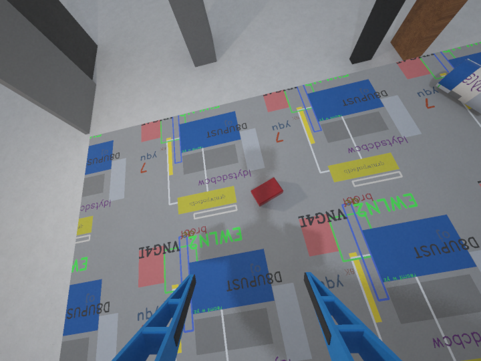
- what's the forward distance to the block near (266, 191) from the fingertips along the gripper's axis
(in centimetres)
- 10.7 cm.
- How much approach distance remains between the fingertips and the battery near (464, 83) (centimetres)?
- 15.1 cm.
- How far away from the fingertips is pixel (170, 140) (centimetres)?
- 22.5 cm.
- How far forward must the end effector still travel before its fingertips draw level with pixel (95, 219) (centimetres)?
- 12.1 cm.
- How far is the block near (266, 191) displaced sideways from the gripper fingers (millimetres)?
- Right 23 mm.
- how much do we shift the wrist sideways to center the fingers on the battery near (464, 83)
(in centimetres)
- Right 25.2 cm.
